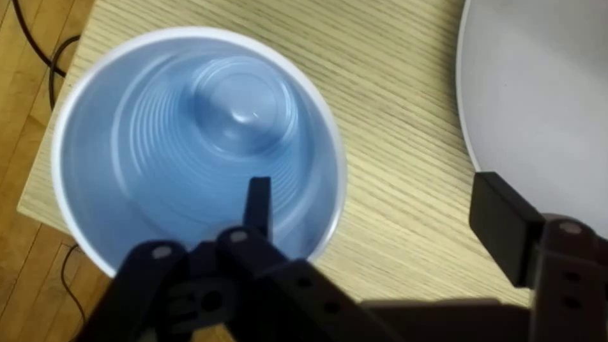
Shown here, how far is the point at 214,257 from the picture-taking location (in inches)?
4.74

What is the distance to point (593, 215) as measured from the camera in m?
0.271

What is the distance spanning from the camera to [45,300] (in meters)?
1.124

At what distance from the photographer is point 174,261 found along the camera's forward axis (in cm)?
10.9

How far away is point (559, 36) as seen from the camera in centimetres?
24.5

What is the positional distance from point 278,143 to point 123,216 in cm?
9.6

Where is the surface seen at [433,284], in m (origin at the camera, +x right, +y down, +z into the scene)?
(0.079, 0.069, 0.292)

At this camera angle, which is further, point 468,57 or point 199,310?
point 468,57

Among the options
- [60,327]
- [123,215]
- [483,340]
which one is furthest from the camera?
[60,327]

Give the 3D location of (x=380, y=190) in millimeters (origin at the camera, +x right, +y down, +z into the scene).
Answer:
(44, 11, 274)

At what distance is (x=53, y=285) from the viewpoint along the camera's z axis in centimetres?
111.1

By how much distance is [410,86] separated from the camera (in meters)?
0.257

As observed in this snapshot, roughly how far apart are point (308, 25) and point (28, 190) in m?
0.188

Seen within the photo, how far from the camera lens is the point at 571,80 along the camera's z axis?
0.252 meters

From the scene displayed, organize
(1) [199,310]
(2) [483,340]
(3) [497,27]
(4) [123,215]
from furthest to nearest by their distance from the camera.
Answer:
(3) [497,27], (4) [123,215], (1) [199,310], (2) [483,340]

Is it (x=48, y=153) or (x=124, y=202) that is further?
(x=48, y=153)

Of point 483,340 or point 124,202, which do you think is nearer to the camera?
point 483,340

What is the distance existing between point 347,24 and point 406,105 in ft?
0.181

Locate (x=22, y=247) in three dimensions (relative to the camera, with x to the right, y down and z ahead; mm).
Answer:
(-661, 178, 1081)

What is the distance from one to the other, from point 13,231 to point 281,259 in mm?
1175

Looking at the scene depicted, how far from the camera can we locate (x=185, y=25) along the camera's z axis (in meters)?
0.246

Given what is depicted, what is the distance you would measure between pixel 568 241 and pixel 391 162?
15.3 centimetres

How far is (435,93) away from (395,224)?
0.079 m
